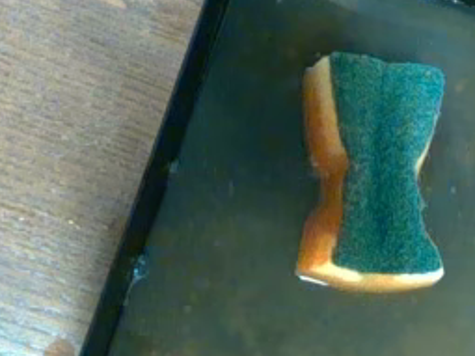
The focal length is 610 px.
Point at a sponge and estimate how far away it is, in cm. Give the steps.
Location: (373, 99)
Endpoints: (368, 291), (377, 60)
Size in pixels = sqrt((377 - 368)^2 + (291 - 60)^2) = 231 px
Physical size ≈ 9.3 cm
Depth = focal length * physical size / size in pixels = 610 * 9.3 / 231 = 24.6 cm
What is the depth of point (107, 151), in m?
0.247
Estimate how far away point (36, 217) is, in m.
0.236
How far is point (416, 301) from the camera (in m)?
0.256
